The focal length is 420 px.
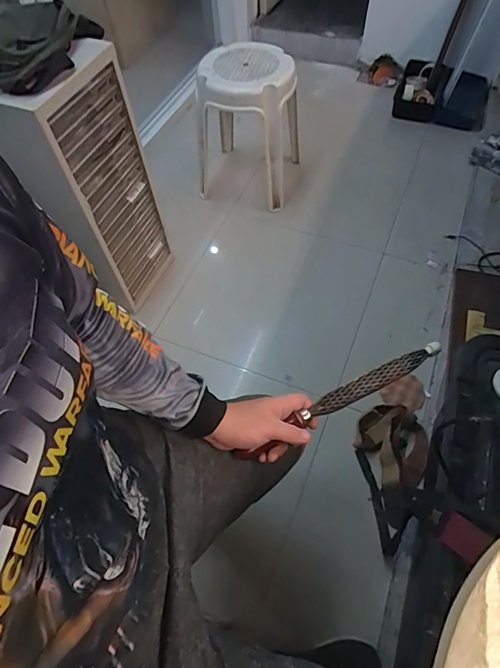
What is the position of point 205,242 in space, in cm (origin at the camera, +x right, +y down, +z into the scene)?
(-18.4, -37.6, 173.1)

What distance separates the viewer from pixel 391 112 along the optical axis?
6.814 feet

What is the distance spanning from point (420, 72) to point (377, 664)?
7.832 feet

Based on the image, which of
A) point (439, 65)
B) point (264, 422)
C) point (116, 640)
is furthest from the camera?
point (439, 65)

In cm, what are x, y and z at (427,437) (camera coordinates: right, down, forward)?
(47.9, 27.8, 113.7)

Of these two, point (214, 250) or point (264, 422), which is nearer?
point (264, 422)

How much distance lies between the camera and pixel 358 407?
3.876 ft

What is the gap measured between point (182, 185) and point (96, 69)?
2.286 ft

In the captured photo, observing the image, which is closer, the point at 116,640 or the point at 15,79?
the point at 116,640

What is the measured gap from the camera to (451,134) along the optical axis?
1.896 metres

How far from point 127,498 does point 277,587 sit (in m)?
0.766

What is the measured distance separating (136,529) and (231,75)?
4.528 ft

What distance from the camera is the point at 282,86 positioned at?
1324 millimetres

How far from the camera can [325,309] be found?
1.537 meters

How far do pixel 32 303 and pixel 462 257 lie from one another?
1527 millimetres

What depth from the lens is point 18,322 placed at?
260 millimetres

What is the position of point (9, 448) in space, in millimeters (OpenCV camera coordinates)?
(-142, 67, 248)

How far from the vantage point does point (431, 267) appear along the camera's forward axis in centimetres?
149.4

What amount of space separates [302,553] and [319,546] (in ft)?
0.153

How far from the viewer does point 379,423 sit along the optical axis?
1.141 meters

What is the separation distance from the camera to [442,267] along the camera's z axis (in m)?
1.485

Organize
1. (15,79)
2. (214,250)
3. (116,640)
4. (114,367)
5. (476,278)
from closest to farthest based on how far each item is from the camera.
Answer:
(116,640) < (114,367) < (15,79) < (476,278) < (214,250)

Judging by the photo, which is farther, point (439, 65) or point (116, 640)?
point (439, 65)
